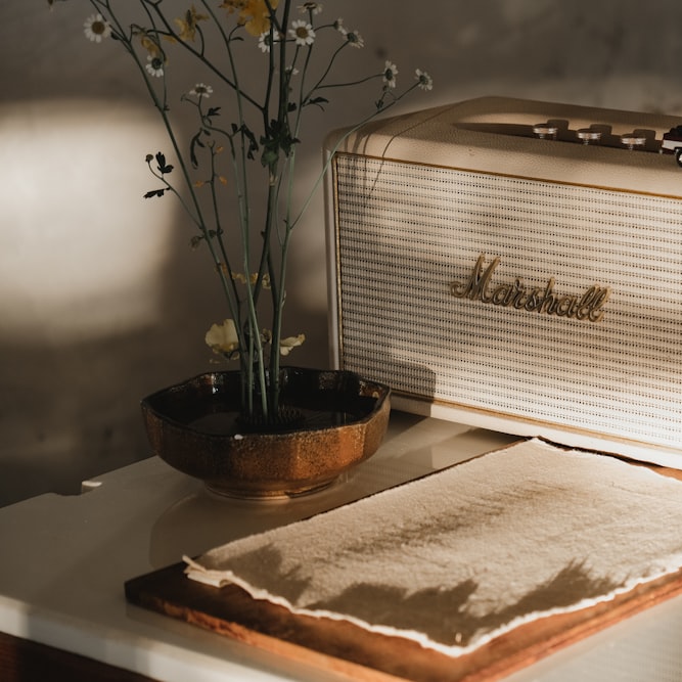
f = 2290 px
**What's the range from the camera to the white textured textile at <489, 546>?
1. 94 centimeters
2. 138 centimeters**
2.

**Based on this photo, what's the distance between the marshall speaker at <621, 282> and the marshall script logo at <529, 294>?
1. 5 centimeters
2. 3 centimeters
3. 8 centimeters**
3.

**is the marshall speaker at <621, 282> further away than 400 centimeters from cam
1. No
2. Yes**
1.

